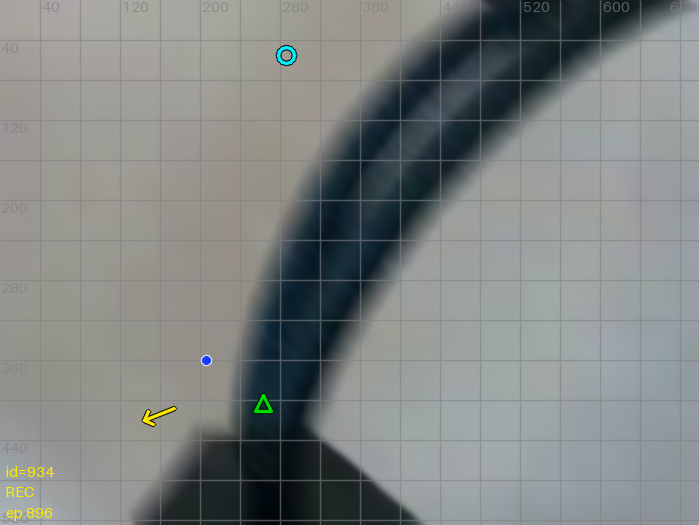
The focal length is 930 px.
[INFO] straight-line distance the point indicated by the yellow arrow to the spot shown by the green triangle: 54mm
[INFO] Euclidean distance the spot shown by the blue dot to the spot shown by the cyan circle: 48mm
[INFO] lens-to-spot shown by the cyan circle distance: 140mm
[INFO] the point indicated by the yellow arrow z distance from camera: 141mm
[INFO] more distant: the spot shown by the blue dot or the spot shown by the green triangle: the spot shown by the blue dot
